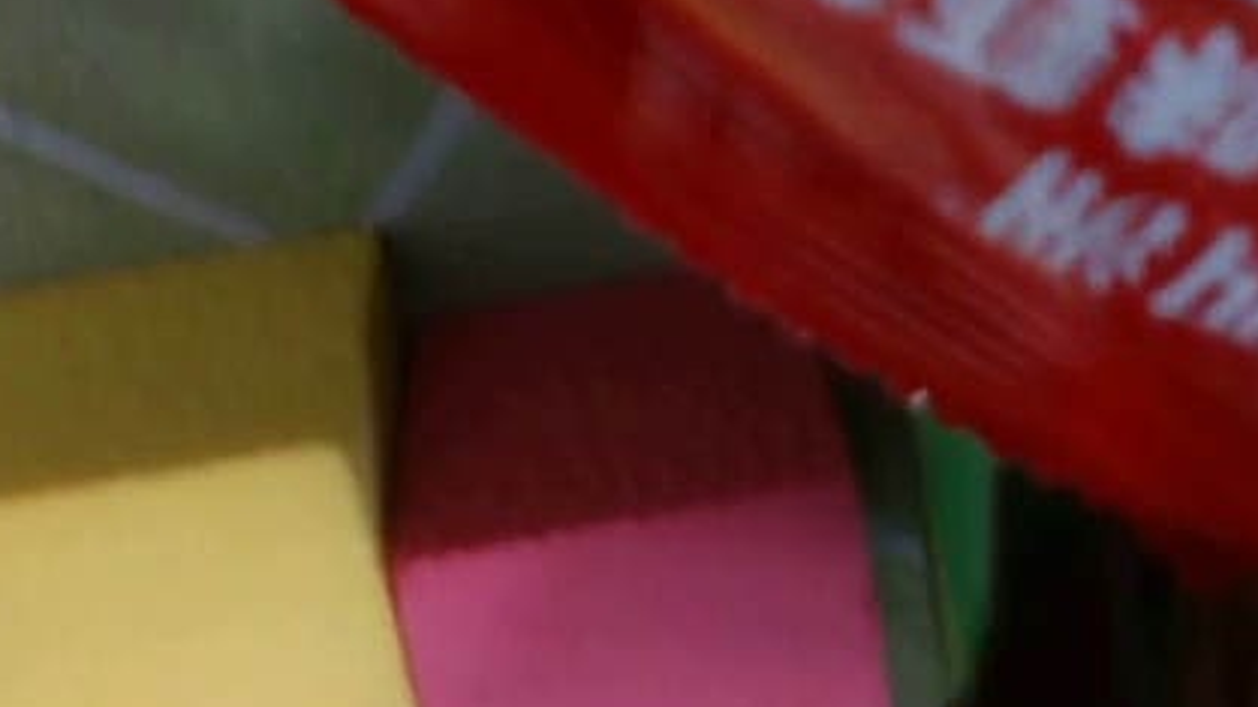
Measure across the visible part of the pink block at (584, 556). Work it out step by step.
Physical size ≈ 3.7 cm
Endpoints: (389, 556), (877, 556)
Size in pixels = 877 − 389 = 488 px
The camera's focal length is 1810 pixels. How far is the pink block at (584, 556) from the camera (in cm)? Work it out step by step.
Distance from the camera = focal length × physical size ÷ size in pixels = 1810 × 3.7 ÷ 488 = 13.7 cm
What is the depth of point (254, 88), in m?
0.152
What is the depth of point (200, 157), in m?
0.153
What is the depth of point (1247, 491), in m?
0.086
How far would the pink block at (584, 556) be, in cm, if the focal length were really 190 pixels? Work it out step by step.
Distance from the camera = focal length × physical size ÷ size in pixels = 190 × 3.7 ÷ 488 = 1.4 cm
